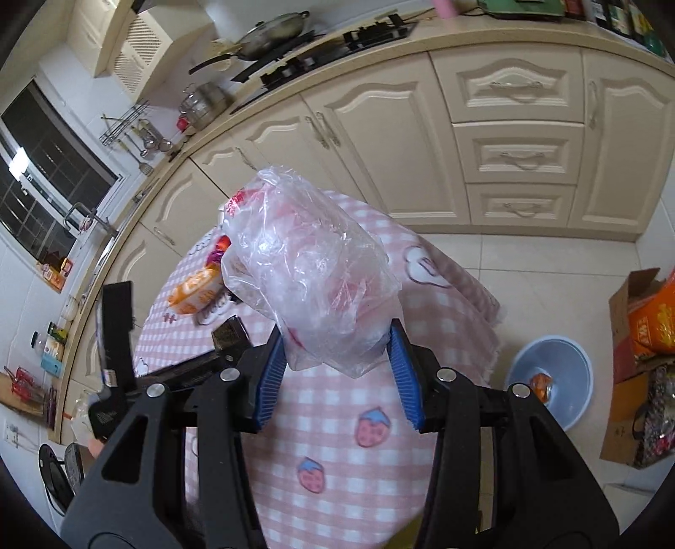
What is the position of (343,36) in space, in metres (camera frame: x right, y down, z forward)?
(0.015, -0.819, 0.693)

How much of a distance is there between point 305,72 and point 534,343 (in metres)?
0.97

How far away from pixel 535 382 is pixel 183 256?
61.42 inches

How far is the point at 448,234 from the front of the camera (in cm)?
103.8

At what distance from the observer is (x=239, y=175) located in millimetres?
1155

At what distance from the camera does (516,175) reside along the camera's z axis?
0.64 meters

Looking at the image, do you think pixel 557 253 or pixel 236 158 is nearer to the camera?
pixel 557 253

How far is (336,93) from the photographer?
64.8 centimetres

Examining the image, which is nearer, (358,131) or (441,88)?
(441,88)

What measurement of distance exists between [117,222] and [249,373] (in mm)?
1780

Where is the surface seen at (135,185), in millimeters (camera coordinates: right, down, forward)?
(-1369, -501, 1305)

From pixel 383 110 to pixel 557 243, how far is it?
829 mm

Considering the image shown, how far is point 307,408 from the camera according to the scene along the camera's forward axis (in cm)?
19.1

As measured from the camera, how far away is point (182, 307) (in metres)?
0.31

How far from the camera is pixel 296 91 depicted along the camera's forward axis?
2.186 feet

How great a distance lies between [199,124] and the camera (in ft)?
4.17

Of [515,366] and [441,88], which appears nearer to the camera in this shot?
[515,366]
